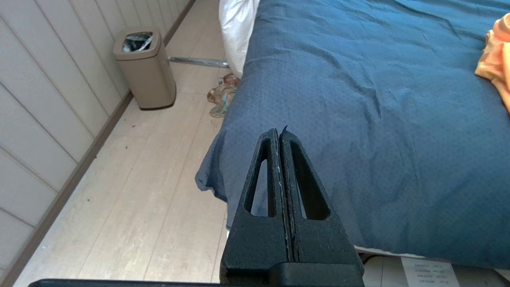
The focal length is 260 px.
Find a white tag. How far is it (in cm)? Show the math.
Location: (429, 273)
Edges: (405, 272), (454, 272)
Apparent size = 454 - 405 = 49 px
True size ≈ 10.5 cm
Depth = focal length * true size / apparent size = 260 * 10.5 / 49 = 55.7 cm
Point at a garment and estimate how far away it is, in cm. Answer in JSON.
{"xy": [493, 69], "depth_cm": 39.4}
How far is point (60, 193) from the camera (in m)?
0.979
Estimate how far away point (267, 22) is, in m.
0.525
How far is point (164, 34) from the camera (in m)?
1.587
